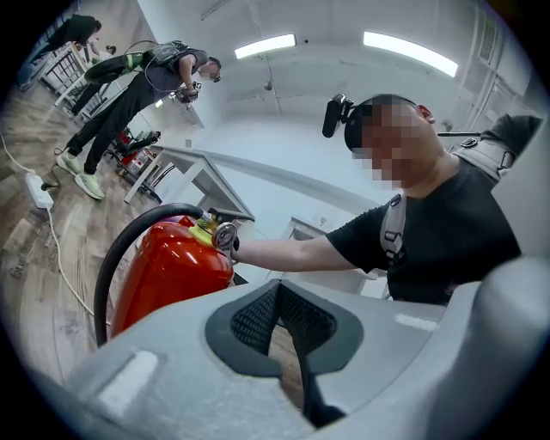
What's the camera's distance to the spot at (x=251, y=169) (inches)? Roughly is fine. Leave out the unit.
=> 78
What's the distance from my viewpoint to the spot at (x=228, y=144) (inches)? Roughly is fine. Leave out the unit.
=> 89
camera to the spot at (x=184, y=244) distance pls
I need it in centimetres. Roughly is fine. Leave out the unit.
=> 11
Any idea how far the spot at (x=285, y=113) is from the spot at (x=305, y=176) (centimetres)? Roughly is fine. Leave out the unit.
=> 194
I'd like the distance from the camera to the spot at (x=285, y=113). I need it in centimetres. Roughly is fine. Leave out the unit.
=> 237
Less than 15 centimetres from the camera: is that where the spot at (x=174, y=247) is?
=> Yes
